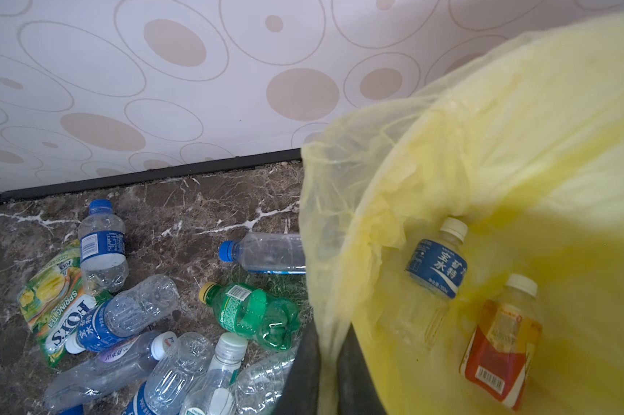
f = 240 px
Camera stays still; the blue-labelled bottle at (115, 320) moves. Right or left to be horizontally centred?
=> right
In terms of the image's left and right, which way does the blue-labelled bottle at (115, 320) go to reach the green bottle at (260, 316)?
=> right
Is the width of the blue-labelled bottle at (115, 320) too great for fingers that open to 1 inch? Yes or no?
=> yes
